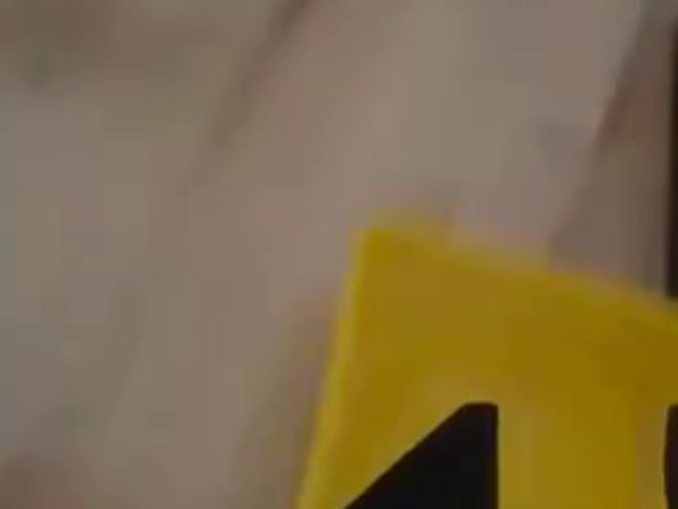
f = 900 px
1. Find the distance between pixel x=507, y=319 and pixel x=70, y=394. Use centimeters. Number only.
14.1
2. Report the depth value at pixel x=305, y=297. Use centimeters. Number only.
33.3
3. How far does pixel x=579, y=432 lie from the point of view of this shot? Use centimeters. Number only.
32.0
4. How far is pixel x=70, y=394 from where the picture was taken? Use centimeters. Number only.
29.8
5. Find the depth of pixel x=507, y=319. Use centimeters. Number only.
30.1
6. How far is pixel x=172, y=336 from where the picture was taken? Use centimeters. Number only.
31.4
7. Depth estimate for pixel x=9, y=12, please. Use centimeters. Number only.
33.4
